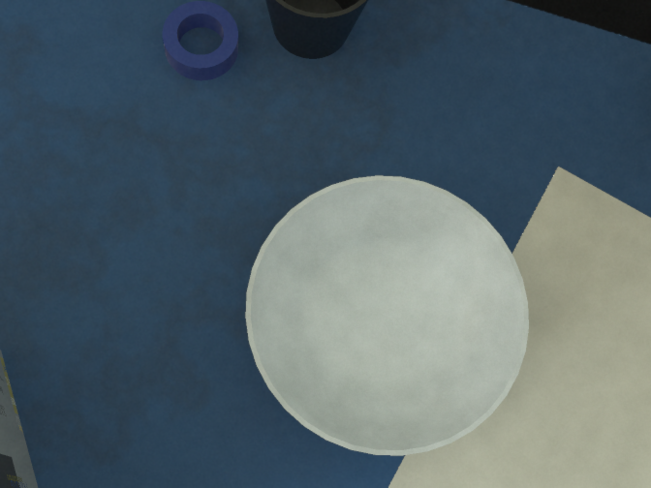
**What's the depth to the bowl @ x=387, y=316 in millimetres? Roughly is fine.**
613

**Give the depth of the point at x=460, y=375 relative to the camera. Measure in millimetres. Roughly is fine.**
593

**What's the camera depth reading for the point at x=480, y=292 in millimetres? Roughly is fine.**
604

**distance from camera to the point at x=71, y=229 in millimetres? Roughly is fine.**
618

